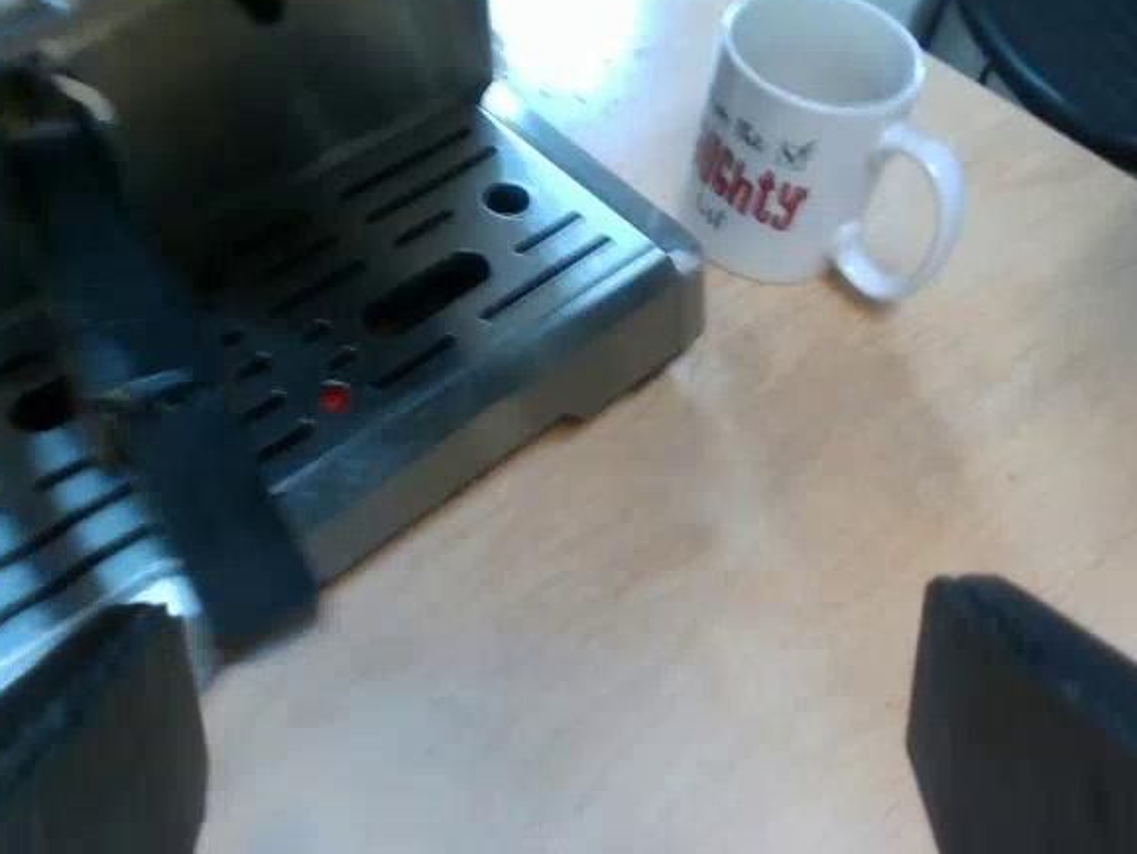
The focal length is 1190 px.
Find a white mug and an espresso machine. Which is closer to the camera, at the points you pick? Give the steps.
White mug: at (803, 176), depth ≈ 46.7 cm
Espresso machine: at (242, 272), depth ≈ 41.5 cm
Depths: 41.5 < 46.7
Closer to the camera: espresso machine
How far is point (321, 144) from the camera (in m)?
0.45
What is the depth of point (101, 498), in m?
0.35
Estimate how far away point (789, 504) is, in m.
0.45
